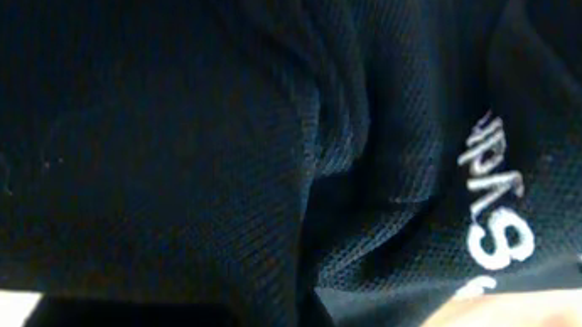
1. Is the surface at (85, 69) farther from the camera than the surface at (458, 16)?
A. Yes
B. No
B
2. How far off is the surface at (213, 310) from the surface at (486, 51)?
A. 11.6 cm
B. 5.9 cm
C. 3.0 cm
A
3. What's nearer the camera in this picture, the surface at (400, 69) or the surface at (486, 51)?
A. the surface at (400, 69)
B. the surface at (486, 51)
A
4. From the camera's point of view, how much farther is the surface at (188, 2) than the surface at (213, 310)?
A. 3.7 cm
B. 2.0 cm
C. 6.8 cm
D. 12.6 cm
A
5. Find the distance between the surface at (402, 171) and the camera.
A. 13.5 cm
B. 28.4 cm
A
